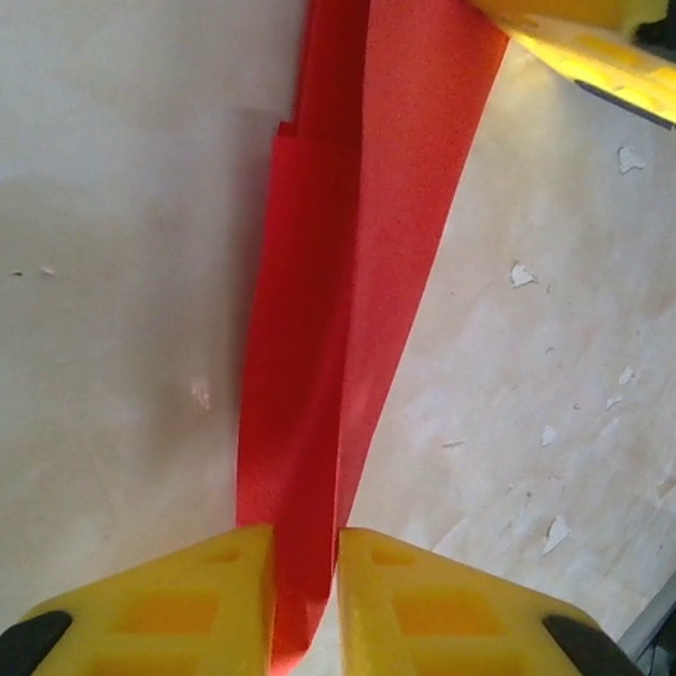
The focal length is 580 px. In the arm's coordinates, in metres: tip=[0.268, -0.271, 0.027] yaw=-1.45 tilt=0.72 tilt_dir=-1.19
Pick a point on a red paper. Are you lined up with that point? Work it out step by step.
Red paper: pixel (402, 59)
Going straight down, the gripper lands at: (304, 552)
Offset right in the picture ≈ 0.024 m
Offset up in the picture ≈ 0.077 m
Picture right, in the arm's axes = (cos(yaw), sin(yaw)) = (cos(-1.45), sin(-1.45)) = (0.121, -0.993)
Picture up, in the arm's axes = (-sin(yaw), cos(yaw)) = (0.993, 0.121)
Move = offset right × picture right + offset up × picture up = 0.024 × (0.121, -0.993) + 0.077 × (0.993, 0.121) = (0.079, -0.015) m
Target = tip + move = (0.268, -0.271) + (0.079, -0.015) = (0.347, -0.286) m
Length of the move = √(0.079² + (-0.015)²) = 0.080 m
Lined up (within 0.02 m)? 0.080 ≥ 0.02, so no
